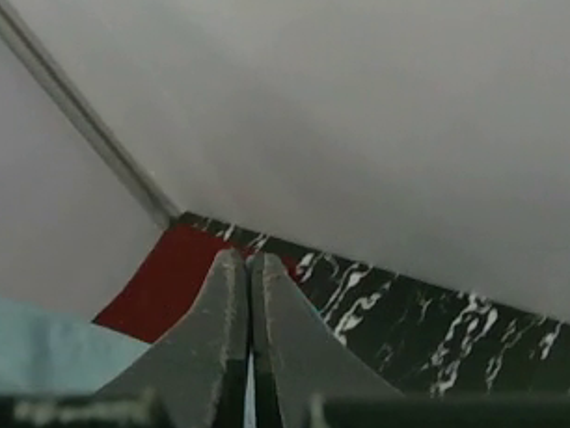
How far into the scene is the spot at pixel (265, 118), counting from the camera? I'd estimate 74.7 centimetres.
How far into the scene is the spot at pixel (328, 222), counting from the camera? I'd estimate 87.0 centimetres.
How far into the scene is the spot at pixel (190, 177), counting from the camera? I'd estimate 100.8 centimetres.
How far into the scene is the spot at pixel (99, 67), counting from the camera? I'd estimate 88.3 centimetres.
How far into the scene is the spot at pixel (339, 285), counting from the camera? I'd estimate 89.4 centimetres.
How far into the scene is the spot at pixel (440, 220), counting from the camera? I'd estimate 71.4 centimetres.
